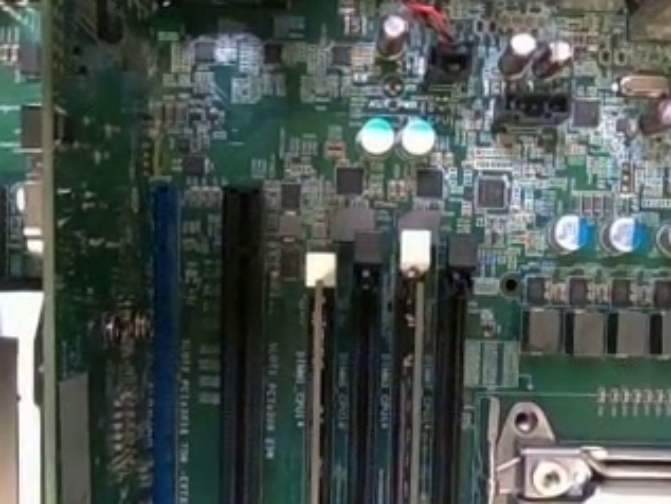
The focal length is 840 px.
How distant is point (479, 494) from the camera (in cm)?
19.4

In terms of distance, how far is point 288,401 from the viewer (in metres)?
0.196

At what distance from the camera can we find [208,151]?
200 millimetres

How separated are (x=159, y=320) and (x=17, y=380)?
7.1cm

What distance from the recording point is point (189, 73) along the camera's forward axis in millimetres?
202

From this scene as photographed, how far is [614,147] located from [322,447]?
9.9cm

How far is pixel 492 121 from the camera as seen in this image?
7.89 inches

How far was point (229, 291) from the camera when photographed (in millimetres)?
196

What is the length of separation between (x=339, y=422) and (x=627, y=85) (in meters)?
0.104

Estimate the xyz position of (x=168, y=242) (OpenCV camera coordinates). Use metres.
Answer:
(-0.039, -0.002, 0.198)

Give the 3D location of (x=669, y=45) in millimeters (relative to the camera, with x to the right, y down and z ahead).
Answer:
(79, -48, 202)

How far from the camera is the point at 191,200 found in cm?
20.0

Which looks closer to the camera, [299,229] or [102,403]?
[102,403]

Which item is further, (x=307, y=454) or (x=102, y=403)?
(x=307, y=454)

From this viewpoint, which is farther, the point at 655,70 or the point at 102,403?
the point at 655,70

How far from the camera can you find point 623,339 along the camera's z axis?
0.192 m

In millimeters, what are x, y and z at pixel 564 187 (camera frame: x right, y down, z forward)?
(54, -15, 200)

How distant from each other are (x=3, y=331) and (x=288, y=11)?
0.353ft

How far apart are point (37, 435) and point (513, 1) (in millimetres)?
144

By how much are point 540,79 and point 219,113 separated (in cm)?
7.5

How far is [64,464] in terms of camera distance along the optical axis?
0.431ft
